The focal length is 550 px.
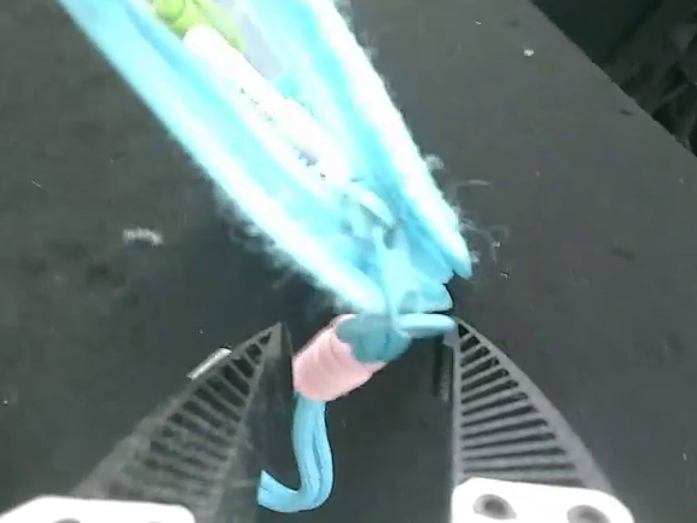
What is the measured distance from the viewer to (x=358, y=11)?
0.366 meters

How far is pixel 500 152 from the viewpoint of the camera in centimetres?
34.0

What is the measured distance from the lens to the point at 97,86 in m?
0.276

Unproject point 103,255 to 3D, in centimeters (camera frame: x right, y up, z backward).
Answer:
(-10.7, 0.3, -23.6)

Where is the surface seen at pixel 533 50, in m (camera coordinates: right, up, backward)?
(0.135, 0.155, -0.402)

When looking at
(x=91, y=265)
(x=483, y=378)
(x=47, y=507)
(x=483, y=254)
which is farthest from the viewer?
(x=483, y=254)

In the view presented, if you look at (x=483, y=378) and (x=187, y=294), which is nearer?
(x=483, y=378)

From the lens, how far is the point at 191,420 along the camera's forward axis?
98 millimetres

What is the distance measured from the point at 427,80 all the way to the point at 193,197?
0.582 ft

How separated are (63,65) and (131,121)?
48 millimetres

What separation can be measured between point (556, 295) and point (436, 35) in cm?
19.8

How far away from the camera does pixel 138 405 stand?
8.38 inches

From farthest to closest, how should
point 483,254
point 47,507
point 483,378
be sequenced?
point 483,254 > point 483,378 > point 47,507

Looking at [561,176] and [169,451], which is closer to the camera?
[169,451]

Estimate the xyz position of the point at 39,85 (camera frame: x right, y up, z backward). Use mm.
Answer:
(-153, 87, -267)

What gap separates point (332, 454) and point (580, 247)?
0.626 feet

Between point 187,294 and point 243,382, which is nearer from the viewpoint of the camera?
point 243,382

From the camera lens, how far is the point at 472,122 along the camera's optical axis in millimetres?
346

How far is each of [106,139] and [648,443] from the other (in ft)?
0.988

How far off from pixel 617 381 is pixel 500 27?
0.263 metres

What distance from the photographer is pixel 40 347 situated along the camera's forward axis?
21.2 centimetres

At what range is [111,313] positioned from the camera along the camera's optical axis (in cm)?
22.6

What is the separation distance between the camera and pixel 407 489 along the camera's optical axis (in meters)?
0.228
